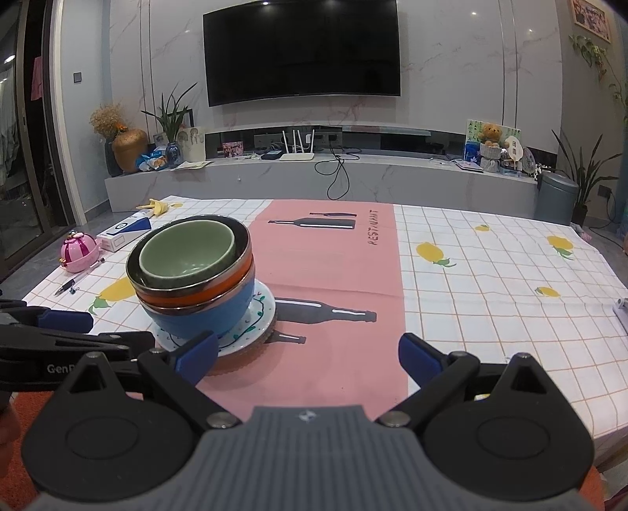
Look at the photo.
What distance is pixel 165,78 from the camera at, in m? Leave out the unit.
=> 1.619
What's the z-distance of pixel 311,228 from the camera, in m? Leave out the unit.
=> 0.552
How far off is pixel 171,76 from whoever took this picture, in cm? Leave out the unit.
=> 161.2
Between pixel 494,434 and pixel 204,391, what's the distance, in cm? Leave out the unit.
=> 26.4
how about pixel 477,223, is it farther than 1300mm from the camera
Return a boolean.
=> false
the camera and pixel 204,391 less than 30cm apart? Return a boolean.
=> true
